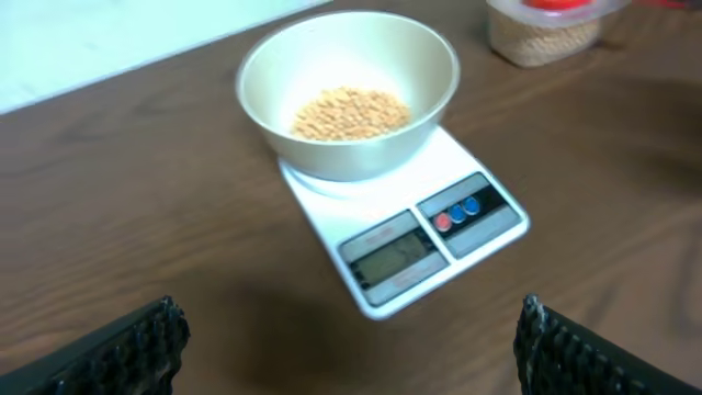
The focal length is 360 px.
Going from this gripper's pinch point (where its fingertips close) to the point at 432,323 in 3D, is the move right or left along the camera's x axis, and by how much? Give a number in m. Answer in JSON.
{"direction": "right", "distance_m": 0.057}

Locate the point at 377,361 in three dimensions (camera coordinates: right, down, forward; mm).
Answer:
(16, 111, 241)

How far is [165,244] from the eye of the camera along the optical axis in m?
0.308

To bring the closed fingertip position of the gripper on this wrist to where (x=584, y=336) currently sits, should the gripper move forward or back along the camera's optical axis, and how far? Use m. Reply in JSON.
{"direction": "back", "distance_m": 0.020}

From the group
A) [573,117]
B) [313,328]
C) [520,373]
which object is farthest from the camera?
[573,117]

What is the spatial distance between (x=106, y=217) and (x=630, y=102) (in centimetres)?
53.9

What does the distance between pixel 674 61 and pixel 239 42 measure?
1.782ft

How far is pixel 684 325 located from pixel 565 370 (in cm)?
24.6

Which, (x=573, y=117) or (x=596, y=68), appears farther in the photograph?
(x=596, y=68)

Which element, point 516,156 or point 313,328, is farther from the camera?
point 516,156

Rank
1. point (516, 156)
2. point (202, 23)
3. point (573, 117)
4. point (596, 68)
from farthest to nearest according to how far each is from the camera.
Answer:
1. point (202, 23)
2. point (596, 68)
3. point (573, 117)
4. point (516, 156)

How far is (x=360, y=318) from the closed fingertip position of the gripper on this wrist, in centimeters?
17.2

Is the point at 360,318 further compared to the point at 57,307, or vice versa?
the point at 57,307

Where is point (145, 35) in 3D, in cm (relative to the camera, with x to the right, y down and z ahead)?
(-27.4, -21.4, 46.4)

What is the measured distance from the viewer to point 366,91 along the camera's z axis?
34.0cm

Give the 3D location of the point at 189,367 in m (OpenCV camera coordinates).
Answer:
(-0.115, 0.118, 0.247)

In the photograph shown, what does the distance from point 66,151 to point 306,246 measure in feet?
1.004

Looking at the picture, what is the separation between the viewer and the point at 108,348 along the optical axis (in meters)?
0.070

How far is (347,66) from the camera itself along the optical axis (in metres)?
0.340

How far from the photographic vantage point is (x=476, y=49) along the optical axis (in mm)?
450

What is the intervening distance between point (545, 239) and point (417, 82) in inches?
6.69

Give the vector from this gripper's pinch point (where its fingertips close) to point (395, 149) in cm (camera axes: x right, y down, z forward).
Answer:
(2.9, -6.6, 14.6)

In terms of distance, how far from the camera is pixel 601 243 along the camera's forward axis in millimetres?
280

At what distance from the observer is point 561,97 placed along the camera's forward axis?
387mm

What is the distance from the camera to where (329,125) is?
31.0 centimetres

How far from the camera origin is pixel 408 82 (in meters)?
0.325

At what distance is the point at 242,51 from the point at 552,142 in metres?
0.401
